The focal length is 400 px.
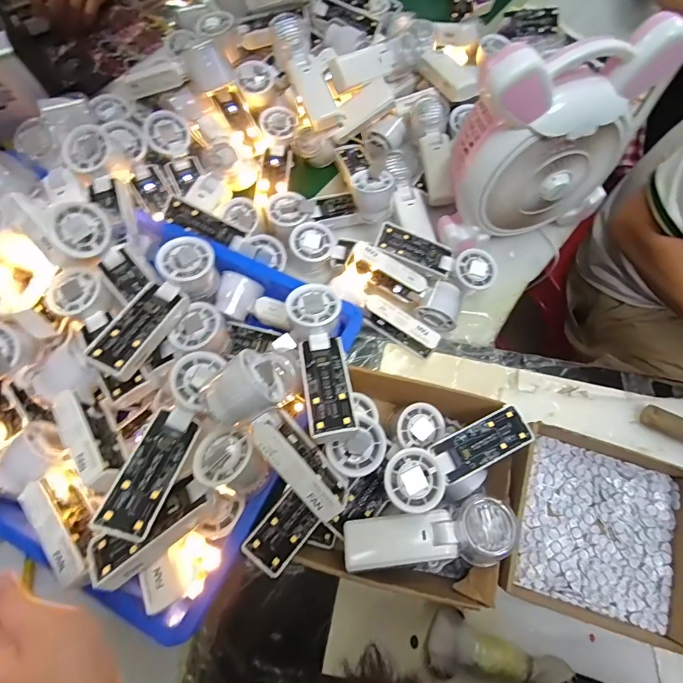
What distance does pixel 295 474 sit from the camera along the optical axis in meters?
0.366

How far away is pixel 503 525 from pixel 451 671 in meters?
0.167

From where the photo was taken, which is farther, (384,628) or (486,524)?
(384,628)

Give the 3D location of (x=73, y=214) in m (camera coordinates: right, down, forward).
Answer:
(-0.280, -0.136, 0.445)

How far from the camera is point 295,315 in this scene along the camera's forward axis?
0.428 meters

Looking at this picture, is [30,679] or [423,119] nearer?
[30,679]

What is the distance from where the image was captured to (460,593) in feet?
1.376

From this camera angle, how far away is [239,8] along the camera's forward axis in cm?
63.4

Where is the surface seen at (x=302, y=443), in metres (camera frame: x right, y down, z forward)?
(-0.034, 0.096, 0.399)

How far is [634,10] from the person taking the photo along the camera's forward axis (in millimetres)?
759

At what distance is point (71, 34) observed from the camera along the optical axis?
754 mm

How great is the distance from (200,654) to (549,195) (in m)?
0.660

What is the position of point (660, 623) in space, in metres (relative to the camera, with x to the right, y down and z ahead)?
(0.349, 0.306, 0.429)

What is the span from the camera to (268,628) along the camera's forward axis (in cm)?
46.9

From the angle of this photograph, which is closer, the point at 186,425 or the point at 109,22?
the point at 186,425

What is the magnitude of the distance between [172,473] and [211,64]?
21.10 inches

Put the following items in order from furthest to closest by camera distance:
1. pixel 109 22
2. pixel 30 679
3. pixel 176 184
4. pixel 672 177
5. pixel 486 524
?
pixel 109 22
pixel 176 184
pixel 672 177
pixel 486 524
pixel 30 679

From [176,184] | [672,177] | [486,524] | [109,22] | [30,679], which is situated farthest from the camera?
[109,22]

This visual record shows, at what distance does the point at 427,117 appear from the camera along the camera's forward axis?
1.972 ft

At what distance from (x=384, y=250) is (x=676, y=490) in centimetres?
46.3

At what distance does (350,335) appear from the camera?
1.565ft

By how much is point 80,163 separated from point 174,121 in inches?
5.67

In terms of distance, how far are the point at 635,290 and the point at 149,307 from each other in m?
0.824
